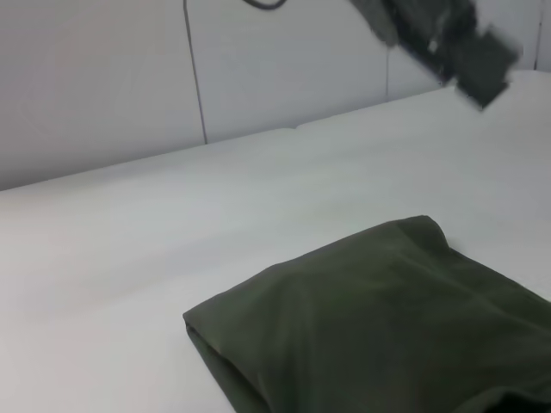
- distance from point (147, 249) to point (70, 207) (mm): 191
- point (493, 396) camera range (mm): 329
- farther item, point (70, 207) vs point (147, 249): point (70, 207)
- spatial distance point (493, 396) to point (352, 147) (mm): 527
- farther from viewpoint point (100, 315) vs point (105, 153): point (105, 153)
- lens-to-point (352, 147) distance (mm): 811
